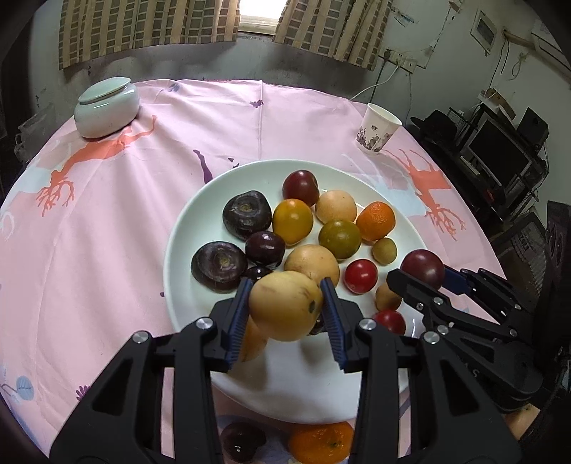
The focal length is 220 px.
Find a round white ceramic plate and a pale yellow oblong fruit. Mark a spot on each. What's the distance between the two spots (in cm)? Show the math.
Round white ceramic plate: pixel (186, 228), depth ~ 16.7 cm
Pale yellow oblong fruit: pixel (285, 303), depth ~ 9.0 cm
Offset across the image ~ 8.7 cm
Depth offset = 16.7 - 9.0 = 7.7 cm
Straight-line distance = sqrt(offset across the image**2 + depth offset**2) = sqrt(8.7**2 + 7.7**2) = 11.6 cm
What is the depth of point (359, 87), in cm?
92.2
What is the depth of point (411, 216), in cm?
28.8
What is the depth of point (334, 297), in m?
0.097
